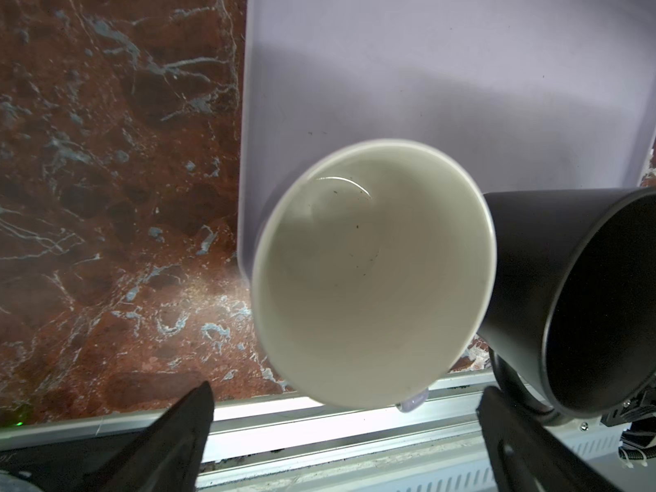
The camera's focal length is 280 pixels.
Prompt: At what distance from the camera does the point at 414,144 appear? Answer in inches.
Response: 3.1 in, roughly.

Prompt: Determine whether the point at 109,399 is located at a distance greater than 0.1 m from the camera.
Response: Yes

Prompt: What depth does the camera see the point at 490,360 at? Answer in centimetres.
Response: About 23.1 cm from the camera.

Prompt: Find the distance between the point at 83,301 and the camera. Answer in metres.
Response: The depth is 0.154 m.

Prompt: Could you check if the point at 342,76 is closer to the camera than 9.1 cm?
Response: No

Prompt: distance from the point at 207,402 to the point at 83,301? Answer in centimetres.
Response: Straight line: 10.8 cm.

